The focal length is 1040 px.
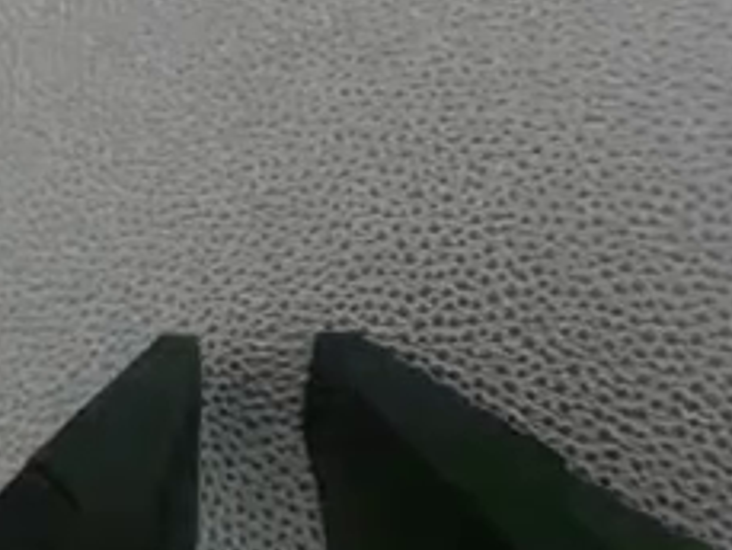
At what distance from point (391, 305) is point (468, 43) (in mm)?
26

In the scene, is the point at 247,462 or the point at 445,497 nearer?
the point at 445,497

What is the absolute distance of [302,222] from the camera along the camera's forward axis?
0.10 meters

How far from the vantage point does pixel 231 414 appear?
0.338 feet

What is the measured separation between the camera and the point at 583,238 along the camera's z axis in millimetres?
104

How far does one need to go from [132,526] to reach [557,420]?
51 millimetres

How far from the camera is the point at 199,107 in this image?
0.10 metres

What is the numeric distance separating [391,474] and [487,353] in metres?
0.02

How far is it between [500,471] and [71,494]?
0.098ft

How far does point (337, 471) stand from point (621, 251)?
0.111ft

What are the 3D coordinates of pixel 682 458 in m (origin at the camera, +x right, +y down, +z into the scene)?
(0.028, 0.016, 0.103)

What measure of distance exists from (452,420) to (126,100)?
4.7cm

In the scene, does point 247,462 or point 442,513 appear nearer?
point 442,513

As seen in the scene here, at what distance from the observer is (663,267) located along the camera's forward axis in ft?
0.34

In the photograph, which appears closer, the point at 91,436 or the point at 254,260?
the point at 91,436

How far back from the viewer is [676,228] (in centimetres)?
10.3

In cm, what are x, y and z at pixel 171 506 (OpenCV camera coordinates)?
(-1.4, 1.6, 7.2)

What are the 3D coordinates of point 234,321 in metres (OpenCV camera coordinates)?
(-0.013, 0.005, 0.103)

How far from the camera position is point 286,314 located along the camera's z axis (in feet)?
0.34

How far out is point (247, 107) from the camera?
0.340 ft

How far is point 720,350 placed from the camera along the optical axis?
0.10 meters
